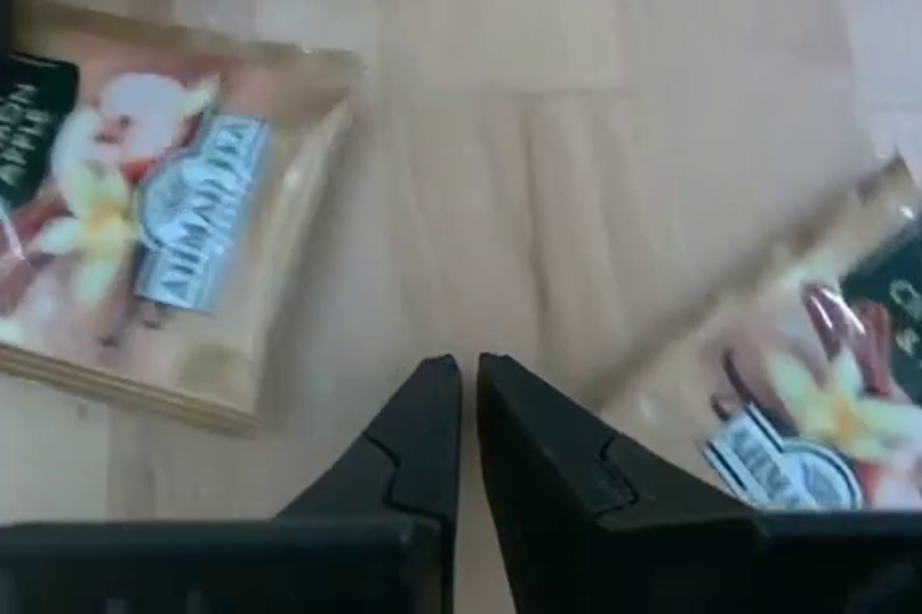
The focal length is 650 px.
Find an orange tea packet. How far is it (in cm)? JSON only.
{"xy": [77, 252], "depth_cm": 10.5}
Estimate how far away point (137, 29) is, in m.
0.12
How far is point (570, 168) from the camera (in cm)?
11.5
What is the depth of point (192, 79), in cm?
11.3
